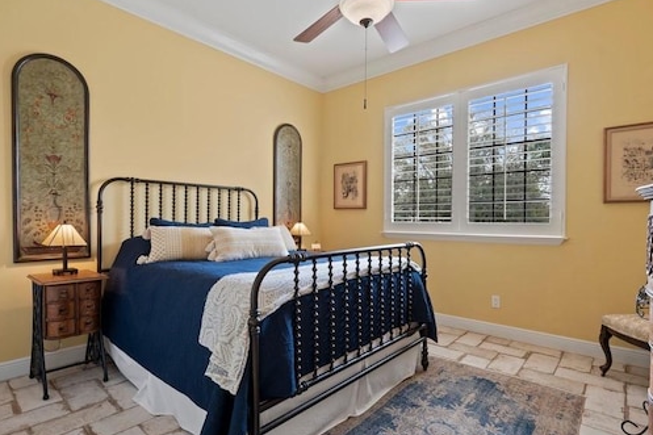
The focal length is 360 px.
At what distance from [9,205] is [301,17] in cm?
283

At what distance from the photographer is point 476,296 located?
3.60 m

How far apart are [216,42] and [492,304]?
3.85m

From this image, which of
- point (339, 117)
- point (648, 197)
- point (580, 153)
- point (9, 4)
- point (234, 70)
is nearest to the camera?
point (648, 197)

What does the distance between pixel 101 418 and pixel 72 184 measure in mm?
1742

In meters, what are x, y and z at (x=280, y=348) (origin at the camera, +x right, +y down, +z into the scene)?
(-0.21, 0.59, 1.59)

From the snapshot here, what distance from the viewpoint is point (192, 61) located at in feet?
11.8

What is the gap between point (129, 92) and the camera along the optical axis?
3.14 m

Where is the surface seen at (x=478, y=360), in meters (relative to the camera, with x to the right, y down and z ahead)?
(1.24, 1.16, 2.86)

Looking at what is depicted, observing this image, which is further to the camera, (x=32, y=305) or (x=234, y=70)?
(x=234, y=70)

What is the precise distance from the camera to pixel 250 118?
13.5ft

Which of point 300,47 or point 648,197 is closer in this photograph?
point 648,197

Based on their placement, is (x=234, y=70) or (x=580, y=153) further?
(x=234, y=70)

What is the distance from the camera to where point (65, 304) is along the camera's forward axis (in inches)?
94.1

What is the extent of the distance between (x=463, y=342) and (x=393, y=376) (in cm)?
120

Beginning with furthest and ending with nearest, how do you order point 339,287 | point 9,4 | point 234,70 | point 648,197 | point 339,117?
point 339,117, point 234,70, point 9,4, point 339,287, point 648,197

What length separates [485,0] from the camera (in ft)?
10.3

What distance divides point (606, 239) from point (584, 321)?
27.9 inches

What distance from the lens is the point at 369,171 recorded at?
4.46m

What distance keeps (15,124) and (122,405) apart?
2.07m

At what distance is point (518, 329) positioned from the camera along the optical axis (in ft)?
10.9

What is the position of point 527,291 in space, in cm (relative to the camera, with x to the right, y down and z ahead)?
(187, 68, 329)

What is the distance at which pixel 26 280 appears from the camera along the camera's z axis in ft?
8.63
